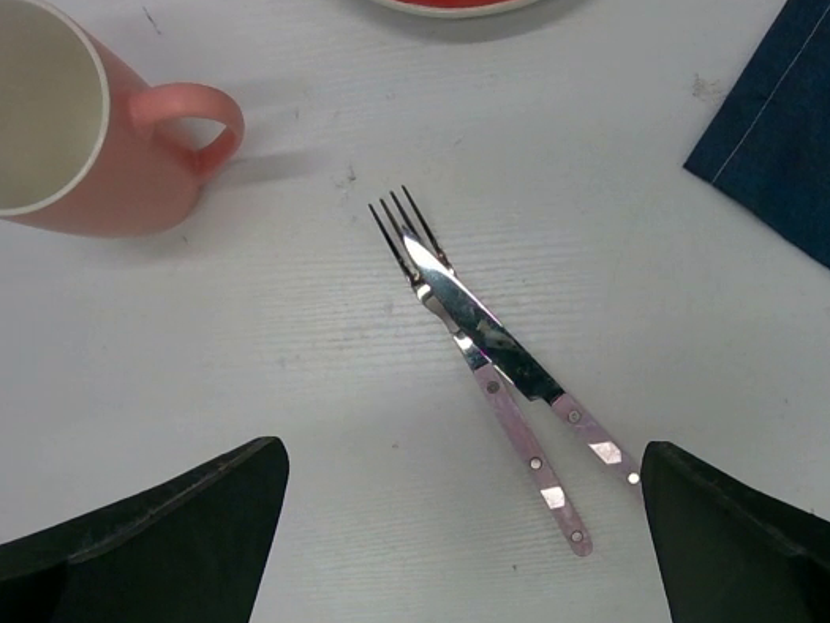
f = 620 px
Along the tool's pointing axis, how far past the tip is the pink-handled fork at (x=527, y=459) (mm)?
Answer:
94 millimeters
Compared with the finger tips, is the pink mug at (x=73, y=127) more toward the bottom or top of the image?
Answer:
Top
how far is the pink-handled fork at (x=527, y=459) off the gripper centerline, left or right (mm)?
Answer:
Right 26 millimeters
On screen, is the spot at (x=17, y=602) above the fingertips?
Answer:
No
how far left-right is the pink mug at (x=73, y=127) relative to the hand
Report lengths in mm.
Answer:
Left 164 millimeters
